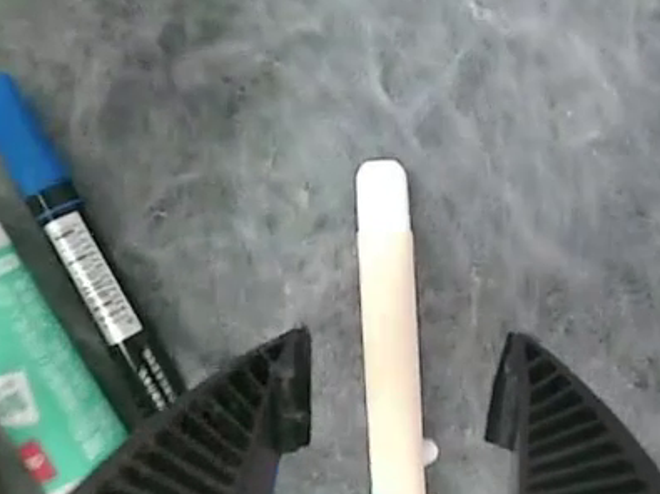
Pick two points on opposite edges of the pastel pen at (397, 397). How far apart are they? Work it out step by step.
Real size ≈ 1.3 cm
Edges: (365, 399), (421, 396)
Size in the image = √((421 - 365)² + (399 - 396)²) = 56 px
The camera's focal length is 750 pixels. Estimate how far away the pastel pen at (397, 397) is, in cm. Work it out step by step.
Distance = focal length × real size / size in the image = 750 × 1.3 / 56 = 17.4 cm
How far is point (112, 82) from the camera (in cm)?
16.5
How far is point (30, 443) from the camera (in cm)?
15.2
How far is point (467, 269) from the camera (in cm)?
17.5
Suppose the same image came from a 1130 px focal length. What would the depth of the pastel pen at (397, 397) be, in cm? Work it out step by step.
Distance = focal length × real size / size in the image = 1130 × 1.3 / 56 = 26.2 cm
